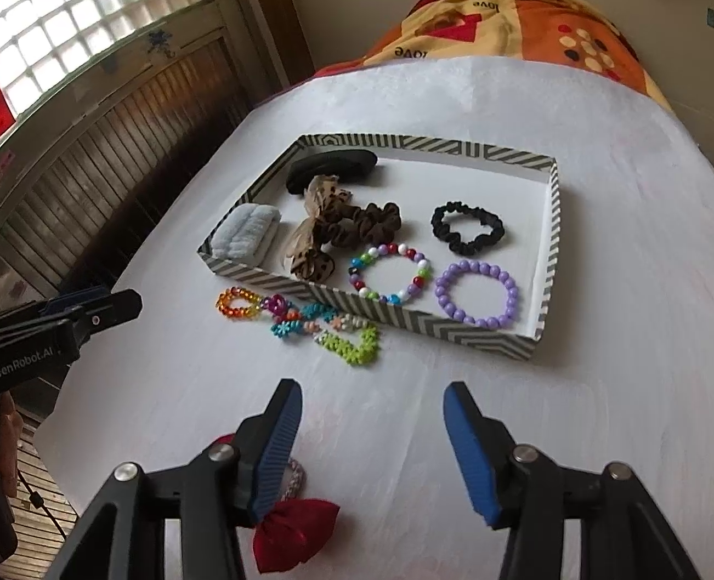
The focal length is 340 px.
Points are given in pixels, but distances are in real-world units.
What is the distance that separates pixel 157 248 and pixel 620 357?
0.546 meters

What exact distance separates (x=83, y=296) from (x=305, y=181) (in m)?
0.273

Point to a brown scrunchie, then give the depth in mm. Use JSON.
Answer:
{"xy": [366, 222], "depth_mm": 308}

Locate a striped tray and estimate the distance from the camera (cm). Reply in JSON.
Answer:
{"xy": [429, 329], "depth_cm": 24.1}

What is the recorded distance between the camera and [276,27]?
63.3cm

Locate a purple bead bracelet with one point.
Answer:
(475, 292)

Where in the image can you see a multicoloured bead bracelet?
[391, 274]

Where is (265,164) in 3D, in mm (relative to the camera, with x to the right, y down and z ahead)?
(-138, -187, 466)

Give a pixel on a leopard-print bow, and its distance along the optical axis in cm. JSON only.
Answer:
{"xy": [311, 247], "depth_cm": 27.9}

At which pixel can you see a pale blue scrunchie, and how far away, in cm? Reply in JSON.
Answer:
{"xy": [245, 231], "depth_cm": 32.4}

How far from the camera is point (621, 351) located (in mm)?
201

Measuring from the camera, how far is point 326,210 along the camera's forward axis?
1.072 ft

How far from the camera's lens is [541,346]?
0.223 metres

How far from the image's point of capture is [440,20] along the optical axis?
45.9 centimetres

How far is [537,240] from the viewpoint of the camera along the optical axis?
0.916 feet

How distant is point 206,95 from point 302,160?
0.411 metres

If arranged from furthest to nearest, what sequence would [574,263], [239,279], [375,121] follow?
[375,121] > [239,279] > [574,263]

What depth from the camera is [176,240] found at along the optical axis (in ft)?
1.359

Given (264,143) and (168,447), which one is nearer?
(168,447)

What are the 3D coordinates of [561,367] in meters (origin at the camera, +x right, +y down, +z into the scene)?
(0.150, 0.056, 0.210)

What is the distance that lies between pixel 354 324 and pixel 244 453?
19.2 centimetres

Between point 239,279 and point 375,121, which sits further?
point 375,121

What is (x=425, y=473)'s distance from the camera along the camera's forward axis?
0.193 m
